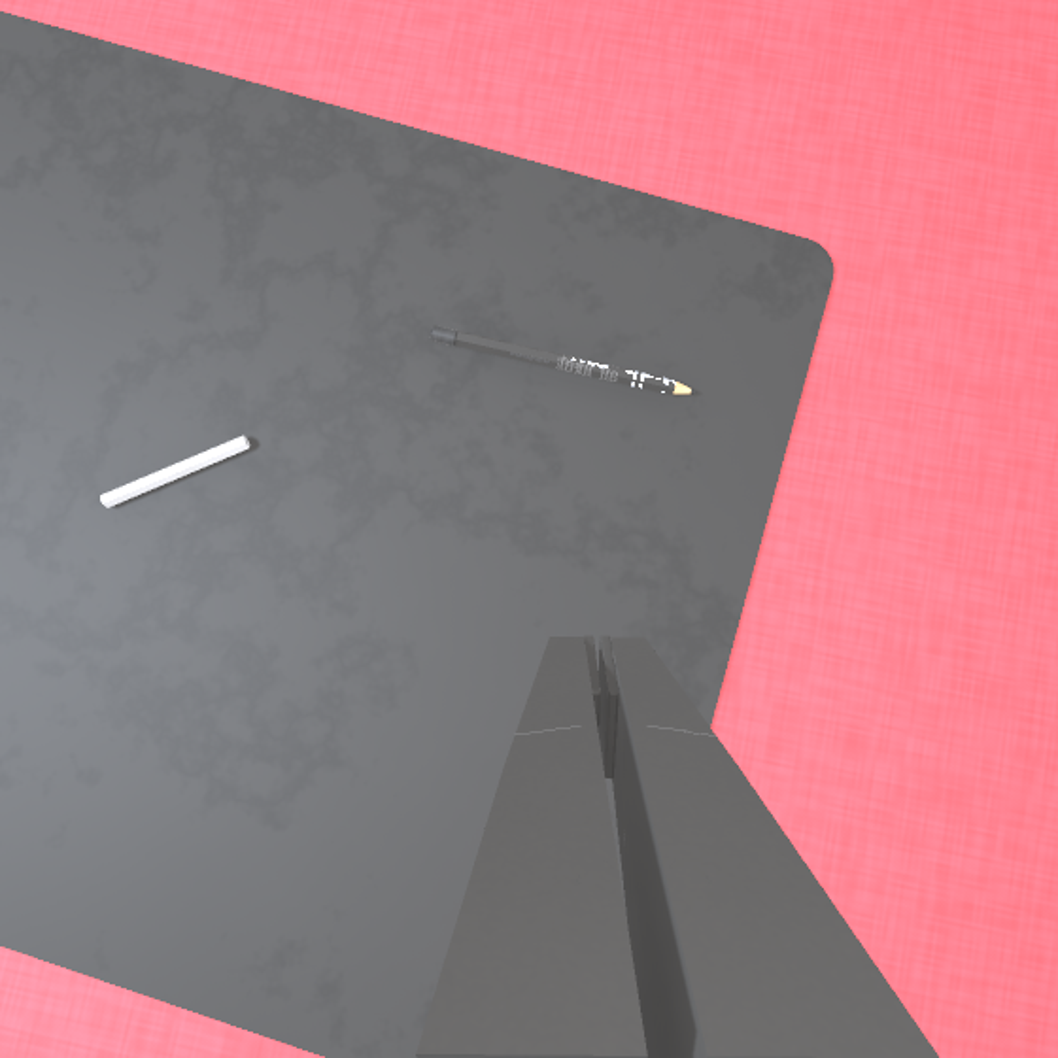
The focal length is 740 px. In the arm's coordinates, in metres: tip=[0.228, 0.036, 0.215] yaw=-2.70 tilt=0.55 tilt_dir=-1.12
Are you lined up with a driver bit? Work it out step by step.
Driver bit: at (174, 471)
Spot straight below the gripper: (556, 638)
Offset right in the picture: about -0.180 m
Offset up in the picture: about 0.077 m
Picture right, in the arm's axes = (cos(yaw), sin(yaw)) = (cos(-2.70), sin(-2.70)) = (-0.904, -0.427)
Picture up, in the arm's axes = (-sin(yaw), cos(yaw)) = (0.427, -0.904)
Move = offset right * picture right + offset up * picture up = -0.180 * (-0.904, -0.427) + 0.077 * (0.427, -0.904) = (0.196, 0.007) m
Goal = tip + move = (0.228, 0.036) + (0.196, 0.007) = (0.424, 0.043) m
Length of the move = sqrt(0.196^2 + 0.007^2) = 0.196 m
Lined up (within 0.02 m)? 0.196 >= 0.02, so no
